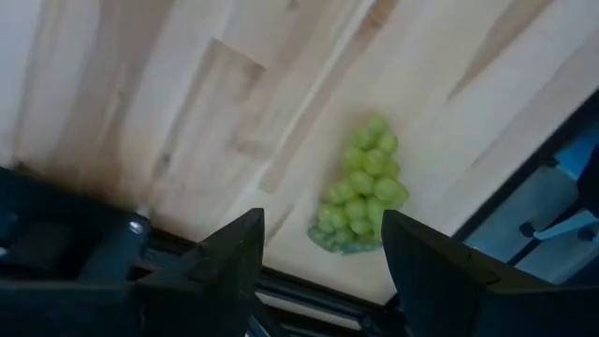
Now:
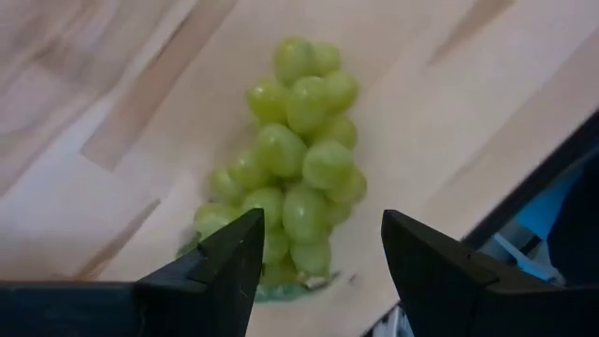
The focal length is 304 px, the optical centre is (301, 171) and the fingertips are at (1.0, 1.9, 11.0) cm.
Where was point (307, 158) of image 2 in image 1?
[376, 187]
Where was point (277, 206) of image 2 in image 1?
[363, 209]
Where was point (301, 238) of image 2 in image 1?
[376, 221]
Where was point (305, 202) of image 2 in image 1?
[377, 205]
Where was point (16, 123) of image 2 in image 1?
[229, 179]
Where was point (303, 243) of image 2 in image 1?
[377, 224]
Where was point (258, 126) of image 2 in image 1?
[349, 170]
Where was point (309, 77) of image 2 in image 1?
[375, 150]
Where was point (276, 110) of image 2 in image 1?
[358, 161]
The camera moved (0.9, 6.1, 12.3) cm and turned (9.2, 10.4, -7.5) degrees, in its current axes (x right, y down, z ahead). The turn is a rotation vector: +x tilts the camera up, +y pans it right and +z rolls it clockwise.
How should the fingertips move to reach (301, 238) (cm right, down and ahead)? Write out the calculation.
In image 1: (376, 221)
Lens distortion: small
Without the rotation = (376, 221) rotated by (-9.2, -10.4, 7.5) degrees = (311, 277)
Shift in y = 277 - 238 = 39 px
Pixels from centre = 277 - 171 = 106 px
Depth = (focal length * move down - pixels from centre * move ahead) / shift = (304 * 6.1 - 106 * 12.3) / 39 = (1854.4 - 1303.8) / 39 = 550.6 / 39 = 14.1 cm
Right of the camera = (x - centre x) * depth / focal length = (301 - 301) * 14.1 / 304 = 0.0 cm
Down from the camera = (y - centre y) * depth / focal length = (238 - 171) * 14.1 / 304 = 3.1 cm
Offset = (right, down, depth) - fingertips = (0.0, 3.1, 14.1) - (1.0, 1.9, 11.0) = (-1.0, 1.2, 3.1) cm
If I closed now, would that point be between the fingertips? no
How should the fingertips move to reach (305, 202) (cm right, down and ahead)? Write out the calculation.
In image 1: (377, 205)
Lens distortion: small
Without the rotation = (377, 205) rotated by (-9.2, -10.4, 7.5) degrees = (314, 260)
Shift in y = 260 - 202 = 58 px
Pixels from centre = 260 - 171 = 89 px
Depth = (focal length * move down - pixels from centre * move ahead) / shift = (304 * 6.1 - 89 * 12.3) / 58 = (1854.4 - 1094.7) / 58 = 759.7 / 58 = 13.1 cm
Right of the camera = (x - centre x) * depth / focal length = (305 - 301) * 13.1 / 304 = 0.2 cm
Down from the camera = (y - centre y) * depth / focal length = (202 - 171) * 13.1 / 304 = 1.3 cm
Offset = (right, down, depth) - fingertips = (0.2, 1.3, 13.1) - (1.0, 1.9, 11.0) = (-0.8, -0.6, 2.1) cm
If I closed now, would that point be between the fingertips? no
